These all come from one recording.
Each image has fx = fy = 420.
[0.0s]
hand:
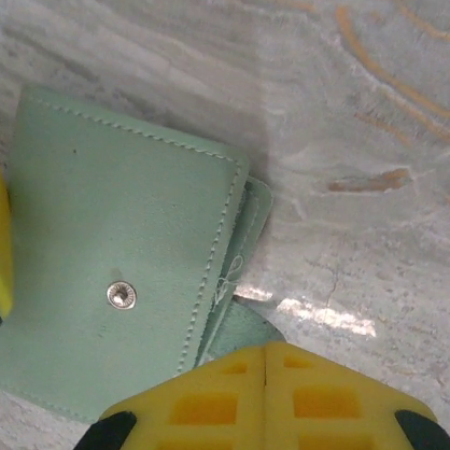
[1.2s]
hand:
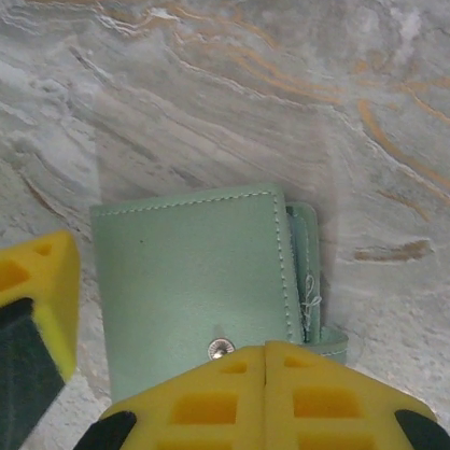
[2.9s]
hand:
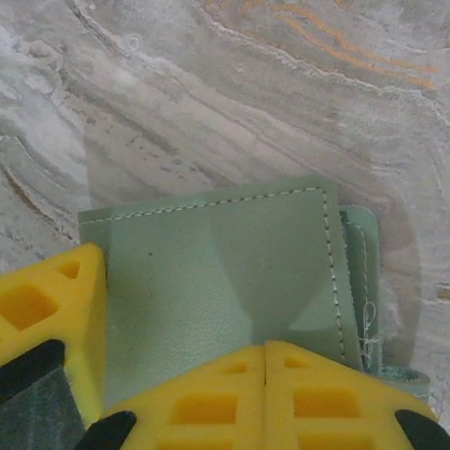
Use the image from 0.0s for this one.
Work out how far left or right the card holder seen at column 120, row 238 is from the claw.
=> Close to 4 cm left.
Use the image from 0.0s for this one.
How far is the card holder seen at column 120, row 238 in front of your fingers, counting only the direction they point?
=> 4 cm forward.
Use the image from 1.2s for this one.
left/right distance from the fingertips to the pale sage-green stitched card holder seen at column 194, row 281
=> For the pale sage-green stitched card holder seen at column 194, row 281: 2 cm left.
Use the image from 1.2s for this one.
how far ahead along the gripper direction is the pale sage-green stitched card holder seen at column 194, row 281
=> 5 cm from the fingertips.
